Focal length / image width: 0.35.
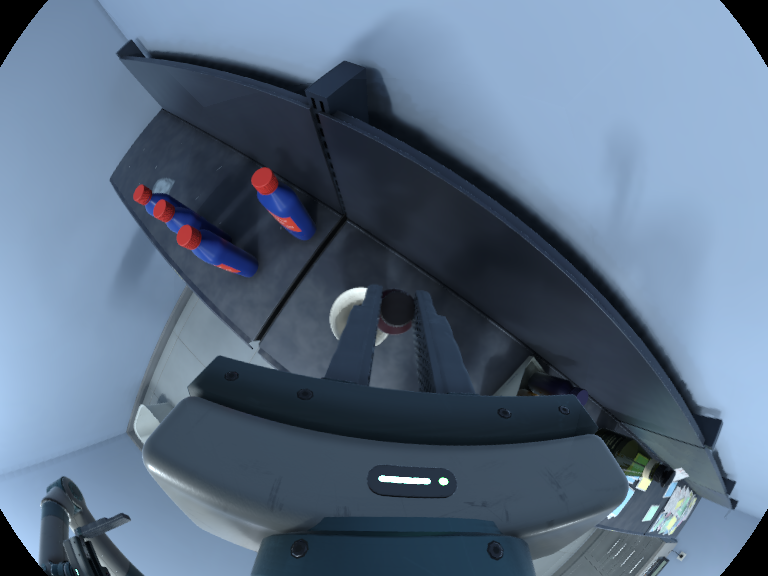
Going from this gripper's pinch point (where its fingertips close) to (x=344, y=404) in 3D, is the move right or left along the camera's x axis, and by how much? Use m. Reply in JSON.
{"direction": "left", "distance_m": 0.021}

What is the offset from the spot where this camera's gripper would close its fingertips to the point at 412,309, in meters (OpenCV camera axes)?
(0.010, 0.004, -0.018)

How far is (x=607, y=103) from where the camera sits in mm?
112

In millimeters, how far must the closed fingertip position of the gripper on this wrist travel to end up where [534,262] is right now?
144

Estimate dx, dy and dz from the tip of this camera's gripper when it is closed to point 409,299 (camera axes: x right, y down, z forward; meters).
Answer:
(0.008, -0.003, -0.017)

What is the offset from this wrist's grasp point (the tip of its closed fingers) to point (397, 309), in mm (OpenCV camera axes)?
(-1, 4, -18)

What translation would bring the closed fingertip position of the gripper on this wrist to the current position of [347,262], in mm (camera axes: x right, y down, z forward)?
(-80, -60, 296)

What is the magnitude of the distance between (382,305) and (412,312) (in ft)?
0.072

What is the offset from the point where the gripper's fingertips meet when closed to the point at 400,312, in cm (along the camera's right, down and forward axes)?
(0.1, 0.7, -1.8)

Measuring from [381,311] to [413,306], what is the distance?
0.023 meters

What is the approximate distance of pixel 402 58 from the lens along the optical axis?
195 millimetres

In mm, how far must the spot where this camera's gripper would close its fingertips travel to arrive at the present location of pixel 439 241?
168

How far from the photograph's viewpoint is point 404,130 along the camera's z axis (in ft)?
1.005

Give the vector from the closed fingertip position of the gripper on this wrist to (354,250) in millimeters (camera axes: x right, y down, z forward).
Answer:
(-67, -83, 299)

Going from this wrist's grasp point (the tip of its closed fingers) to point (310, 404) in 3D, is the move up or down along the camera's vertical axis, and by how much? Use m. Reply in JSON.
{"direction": "down", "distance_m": 0.020}

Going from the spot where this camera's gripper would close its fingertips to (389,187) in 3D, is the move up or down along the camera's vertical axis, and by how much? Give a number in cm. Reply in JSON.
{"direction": "up", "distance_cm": 12.8}

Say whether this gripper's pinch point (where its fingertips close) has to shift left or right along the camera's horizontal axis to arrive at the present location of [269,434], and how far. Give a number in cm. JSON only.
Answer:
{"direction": "left", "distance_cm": 3.7}

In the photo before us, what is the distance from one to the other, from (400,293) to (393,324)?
0.023m

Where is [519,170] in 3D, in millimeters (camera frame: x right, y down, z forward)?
(148, -128, 246)

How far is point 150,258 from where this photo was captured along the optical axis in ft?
3.549
